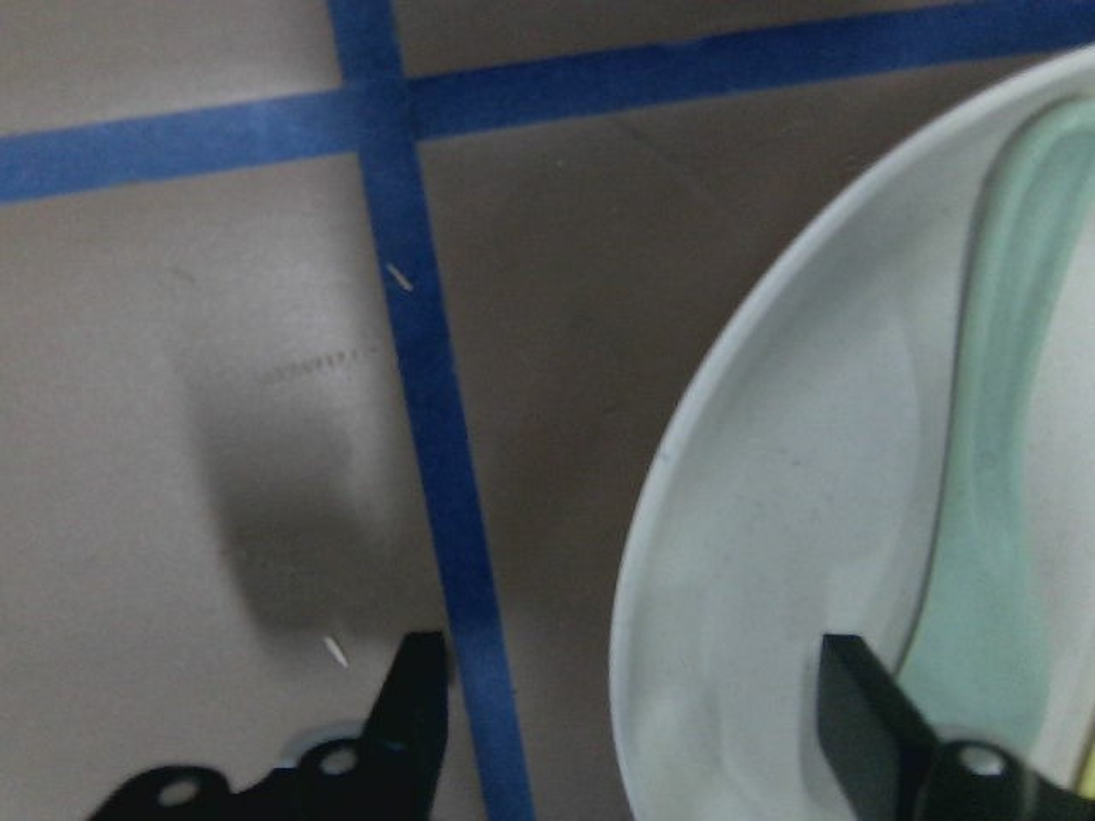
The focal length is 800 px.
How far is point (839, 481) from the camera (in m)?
0.17
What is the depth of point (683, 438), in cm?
16.6
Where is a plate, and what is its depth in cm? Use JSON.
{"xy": [770, 567], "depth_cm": 17.6}
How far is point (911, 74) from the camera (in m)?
0.15
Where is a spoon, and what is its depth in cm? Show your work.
Location: (1001, 513)
Edges: (967, 726), (1044, 113)
Size in pixels = sqrt((1044 - 967)^2 + (726 - 113)^2) = 618 px
Physical size ≈ 14.2 cm
Depth = focal length * physical size / size in pixels = 800 * 14.2 / 618 = 18.4 cm
